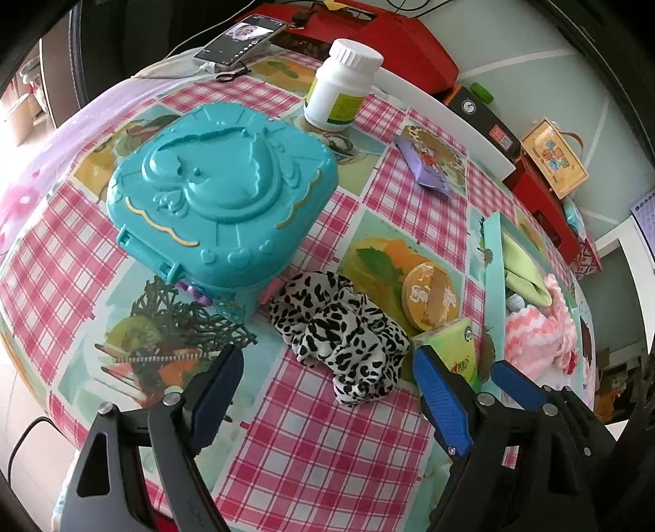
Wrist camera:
depth at the purple snack packet near <425, 163> ... 0.25 m
distance from the purple snack packet near <425, 163> to the tissue pack near <450, 351> ... 0.21 m
nearer the camera, the teal plastic box near <221, 196> or the orange round cup near <430, 295> ... the teal plastic box
nearer the camera, the leopard-print scrunchie near <339, 339> or the tray wall near <493, 266> ... the leopard-print scrunchie
lens-to-white pill bottle near <344, 90> distance ... 0.19 m
the tissue pack near <450, 351> depth ... 0.14 m
pixel <251, 237> depth estimate ... 0.07 m
